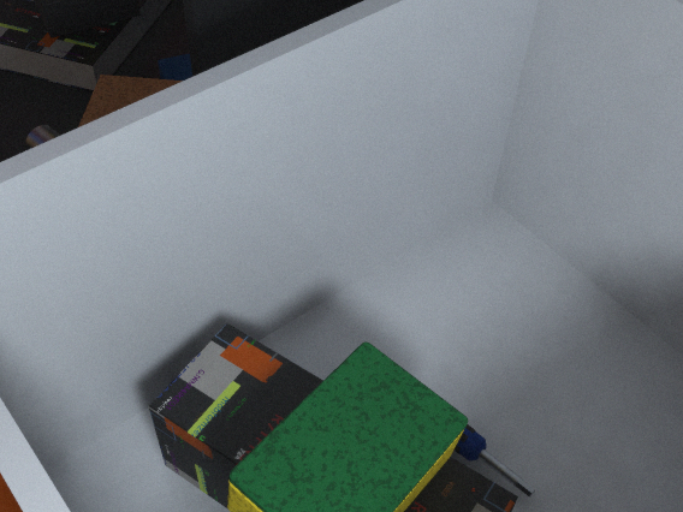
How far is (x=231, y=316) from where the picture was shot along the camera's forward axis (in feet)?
1.745

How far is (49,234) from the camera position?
0.392m

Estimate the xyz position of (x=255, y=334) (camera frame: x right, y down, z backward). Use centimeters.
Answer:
(-5.6, 5.1, -56.4)

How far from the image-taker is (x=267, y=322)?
22.20 inches

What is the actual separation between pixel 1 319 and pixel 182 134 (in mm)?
122

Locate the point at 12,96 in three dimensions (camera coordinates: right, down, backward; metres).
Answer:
(-0.280, -0.136, -0.734)

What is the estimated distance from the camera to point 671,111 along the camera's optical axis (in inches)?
19.26

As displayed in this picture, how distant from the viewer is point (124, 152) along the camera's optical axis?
390 millimetres

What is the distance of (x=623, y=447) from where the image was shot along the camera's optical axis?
528 mm

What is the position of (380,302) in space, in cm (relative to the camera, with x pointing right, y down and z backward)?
(2.7, 3.2, -59.5)

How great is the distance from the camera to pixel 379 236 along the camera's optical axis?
23.08 inches

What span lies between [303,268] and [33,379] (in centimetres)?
18.0

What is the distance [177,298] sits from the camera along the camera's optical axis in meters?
0.485

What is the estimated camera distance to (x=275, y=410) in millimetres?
458
